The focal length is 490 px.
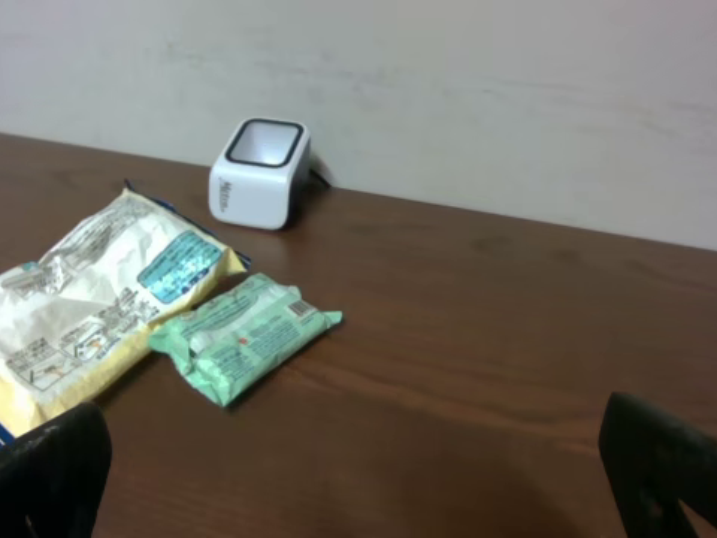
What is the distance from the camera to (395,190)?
609mm

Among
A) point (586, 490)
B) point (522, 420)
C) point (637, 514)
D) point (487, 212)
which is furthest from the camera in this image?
point (487, 212)

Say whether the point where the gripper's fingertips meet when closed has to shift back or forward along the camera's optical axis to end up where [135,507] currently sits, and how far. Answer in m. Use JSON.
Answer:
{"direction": "forward", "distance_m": 0.149}

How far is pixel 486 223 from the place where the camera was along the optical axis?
56.8 centimetres

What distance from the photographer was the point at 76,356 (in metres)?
0.293

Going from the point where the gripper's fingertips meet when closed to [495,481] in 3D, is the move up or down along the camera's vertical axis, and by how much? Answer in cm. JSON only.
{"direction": "down", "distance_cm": 8.6}

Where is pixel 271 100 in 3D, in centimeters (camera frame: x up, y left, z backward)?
(20.6, 10.7, -59.0)

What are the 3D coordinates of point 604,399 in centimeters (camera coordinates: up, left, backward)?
(-9.0, -16.9, -33.6)

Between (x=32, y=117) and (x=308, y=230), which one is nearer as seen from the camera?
(x=308, y=230)

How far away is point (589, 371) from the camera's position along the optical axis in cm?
36.1

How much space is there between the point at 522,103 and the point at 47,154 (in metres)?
0.621

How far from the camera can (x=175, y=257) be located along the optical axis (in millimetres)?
350

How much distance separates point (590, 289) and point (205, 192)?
438 millimetres

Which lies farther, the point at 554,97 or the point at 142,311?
the point at 554,97

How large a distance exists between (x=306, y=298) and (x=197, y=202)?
228mm

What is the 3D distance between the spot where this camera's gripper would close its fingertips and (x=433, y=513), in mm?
191

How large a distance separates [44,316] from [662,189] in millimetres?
592

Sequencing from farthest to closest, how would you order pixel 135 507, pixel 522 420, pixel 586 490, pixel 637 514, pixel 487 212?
pixel 487 212
pixel 522 420
pixel 586 490
pixel 135 507
pixel 637 514

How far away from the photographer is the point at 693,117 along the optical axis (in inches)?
19.46

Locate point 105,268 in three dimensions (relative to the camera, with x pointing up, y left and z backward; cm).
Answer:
(0.1, 17.9, -33.7)

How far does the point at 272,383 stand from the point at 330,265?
160mm

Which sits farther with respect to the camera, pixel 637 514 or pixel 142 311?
pixel 142 311

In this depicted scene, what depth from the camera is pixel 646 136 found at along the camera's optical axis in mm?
513

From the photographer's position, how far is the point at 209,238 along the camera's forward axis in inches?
14.35

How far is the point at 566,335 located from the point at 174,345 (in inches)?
11.84

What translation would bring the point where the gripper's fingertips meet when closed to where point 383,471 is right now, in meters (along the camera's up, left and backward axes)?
(-0.080, -0.017, -0.179)

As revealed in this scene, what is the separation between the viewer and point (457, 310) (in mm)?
415
